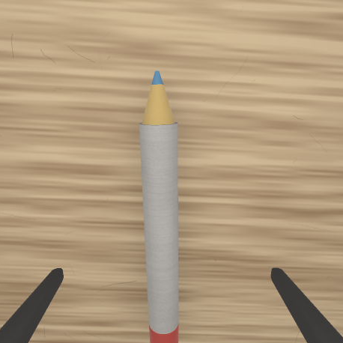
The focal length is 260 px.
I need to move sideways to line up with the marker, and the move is 3 mm to the left.
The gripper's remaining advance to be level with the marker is 15 mm.
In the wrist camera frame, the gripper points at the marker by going up.
